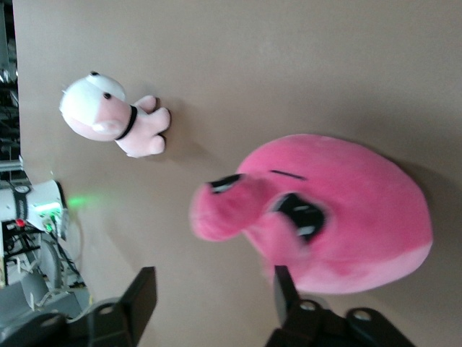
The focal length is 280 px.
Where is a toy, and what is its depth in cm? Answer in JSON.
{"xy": [339, 217], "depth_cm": 19.7}
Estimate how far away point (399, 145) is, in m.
0.284
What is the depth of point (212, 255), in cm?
51.2
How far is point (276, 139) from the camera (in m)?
0.387
